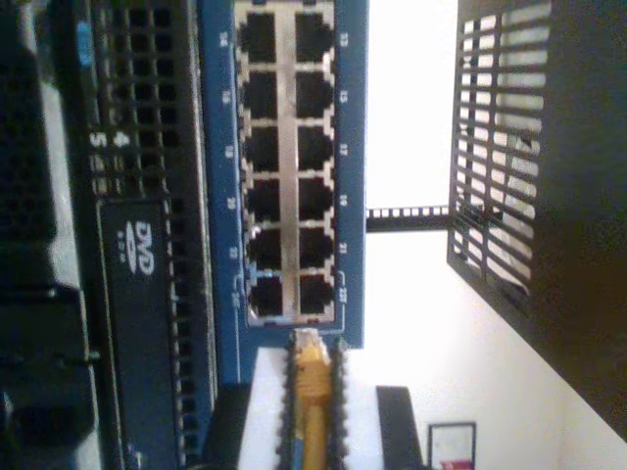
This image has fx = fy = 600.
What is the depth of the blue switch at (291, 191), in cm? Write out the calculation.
Physical size ≈ 4.2 cm
Edges: (211, 191), (363, 191)
Apparent size = 363 − 211 = 152 px
Depth = focal length × physical size / apparent size = 600 × 4.2 / 152 = 16.6 cm
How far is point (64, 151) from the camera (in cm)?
14.5
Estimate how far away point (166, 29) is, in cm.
14.2
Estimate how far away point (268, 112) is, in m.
0.160
